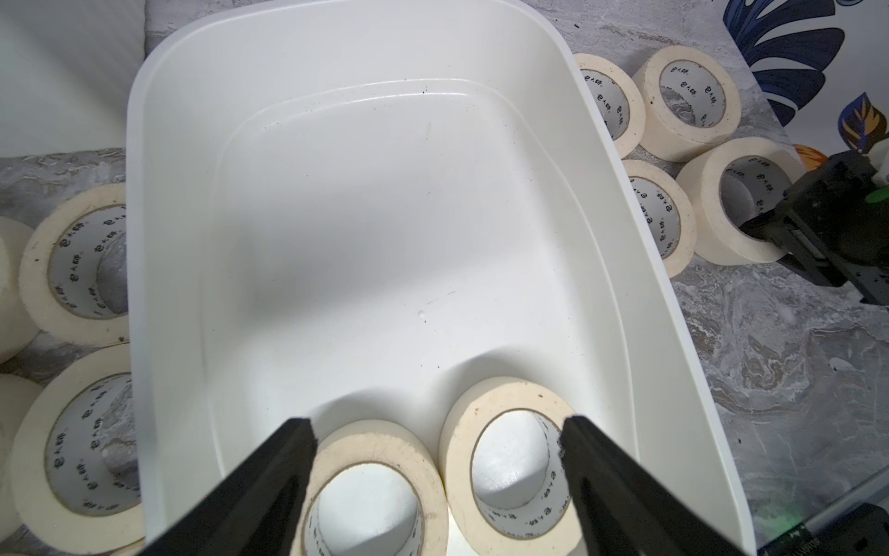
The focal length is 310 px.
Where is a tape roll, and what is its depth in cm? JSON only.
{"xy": [686, 87], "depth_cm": 36.9}
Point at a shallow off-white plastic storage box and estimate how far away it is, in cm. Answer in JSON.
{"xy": [390, 236], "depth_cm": 29.0}
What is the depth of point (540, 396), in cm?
24.2
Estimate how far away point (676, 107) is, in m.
0.374
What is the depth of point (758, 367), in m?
0.312
